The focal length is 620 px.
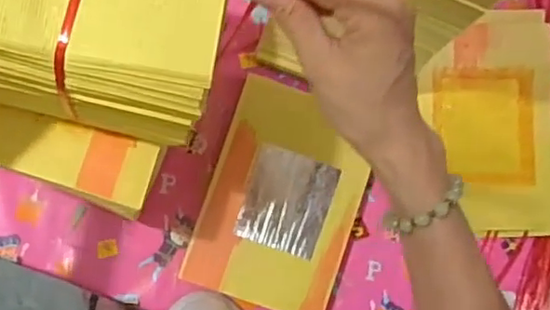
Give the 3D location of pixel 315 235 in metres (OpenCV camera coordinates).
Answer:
(0.042, 0.084, 0.644)

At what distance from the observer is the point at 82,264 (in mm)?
624

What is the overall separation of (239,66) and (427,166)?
1.202 ft

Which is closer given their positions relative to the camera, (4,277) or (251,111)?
(251,111)

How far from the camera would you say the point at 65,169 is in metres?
0.45

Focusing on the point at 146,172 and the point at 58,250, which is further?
the point at 58,250

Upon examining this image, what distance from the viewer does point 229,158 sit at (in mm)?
640

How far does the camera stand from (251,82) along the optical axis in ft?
2.13

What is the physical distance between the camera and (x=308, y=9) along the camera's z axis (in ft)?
1.10

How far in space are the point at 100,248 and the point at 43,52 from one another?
0.34 m

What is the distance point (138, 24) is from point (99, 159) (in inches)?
5.95

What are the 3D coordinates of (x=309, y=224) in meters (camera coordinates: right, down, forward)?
(0.035, 0.073, 0.645)

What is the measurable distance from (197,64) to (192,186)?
343 millimetres

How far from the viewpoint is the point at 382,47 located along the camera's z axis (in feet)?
1.06

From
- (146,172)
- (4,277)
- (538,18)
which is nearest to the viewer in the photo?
(146,172)

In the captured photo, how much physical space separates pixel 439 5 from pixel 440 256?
273 mm

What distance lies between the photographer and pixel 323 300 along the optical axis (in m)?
0.64

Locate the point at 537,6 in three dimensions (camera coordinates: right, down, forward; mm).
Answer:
(301, -169, 756)

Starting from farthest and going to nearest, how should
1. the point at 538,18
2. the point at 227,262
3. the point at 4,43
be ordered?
the point at 538,18 → the point at 227,262 → the point at 4,43

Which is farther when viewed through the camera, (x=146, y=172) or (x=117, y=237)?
(x=117, y=237)

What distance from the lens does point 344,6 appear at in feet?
1.06

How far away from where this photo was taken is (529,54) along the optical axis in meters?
0.74

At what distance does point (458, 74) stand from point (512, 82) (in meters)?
0.06
